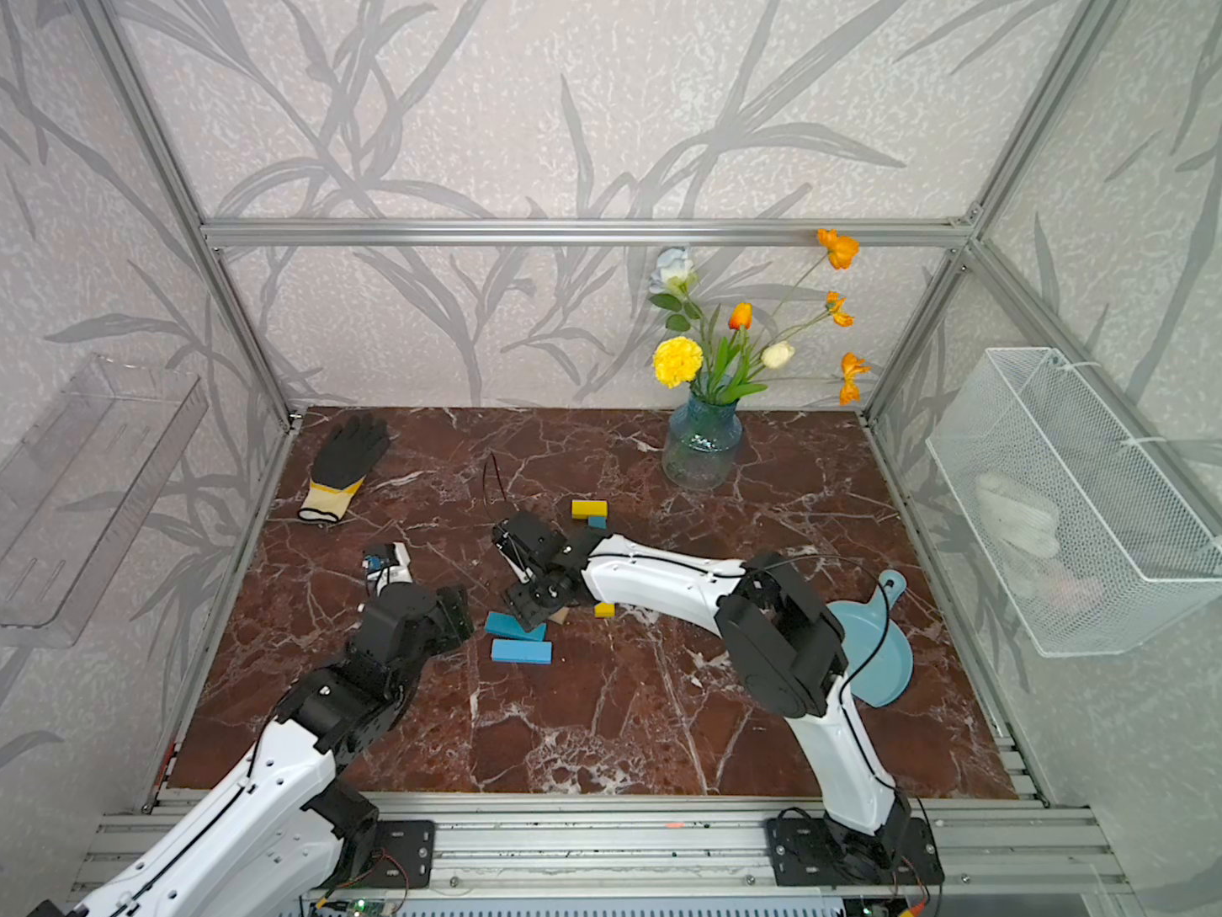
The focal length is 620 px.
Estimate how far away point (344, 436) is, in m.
1.172
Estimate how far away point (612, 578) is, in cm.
65.3
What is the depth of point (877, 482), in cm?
115.0
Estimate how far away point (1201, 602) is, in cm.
61.2
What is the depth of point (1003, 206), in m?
0.914
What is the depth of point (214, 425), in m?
1.046
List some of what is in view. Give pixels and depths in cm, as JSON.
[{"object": "blue glass vase", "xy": [703, 433], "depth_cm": 102.9}, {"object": "white cloth in basket", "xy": [1025, 522], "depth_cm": 77.3}, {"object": "black yellow work glove", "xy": [344, 455], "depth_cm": 115.6}, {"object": "artificial flower bouquet", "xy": [735, 353], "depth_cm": 98.7}, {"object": "aluminium front rail", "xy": [559, 843], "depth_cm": 77.0}, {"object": "white wire basket", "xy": [1105, 557], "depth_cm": 61.8}]
